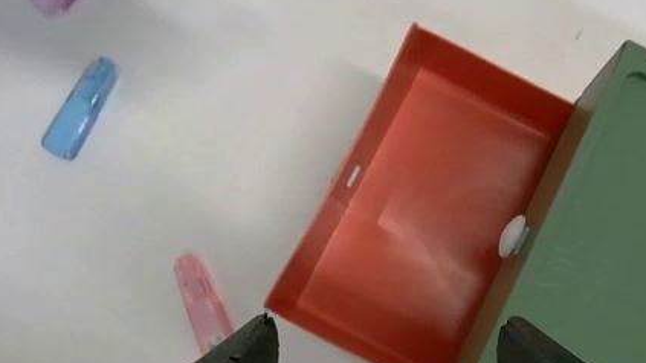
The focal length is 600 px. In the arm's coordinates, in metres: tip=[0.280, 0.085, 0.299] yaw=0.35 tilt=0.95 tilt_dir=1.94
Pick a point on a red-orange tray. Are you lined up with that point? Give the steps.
Red-orange tray: at (419, 223)
Where the gripper would land if it went straight down: (400, 312)
Offset right in the image ~ 0.012 m
Offset up in the image ~ 0.057 m
Image right, in the arm's axes = (cos(yaw), sin(yaw)) = (cos(0.35), sin(0.35)) = (0.939, 0.343)
Image up, in the arm's axes = (-sin(yaw), cos(yaw)) = (-0.343, 0.939)
Move = offset right * image right + offset up * image up = 0.012 * (0.939, 0.343) + 0.057 * (-0.343, 0.939) = (-0.008, 0.058) m
New position = tip + move = (0.280, 0.085) + (-0.008, 0.058) = (0.272, 0.143) m
Length of the move = sqrt((-0.008)**2 + 0.058**2) = 0.059 m
Lined up (within 0.02 m)? 0.059 >= 0.02, so no
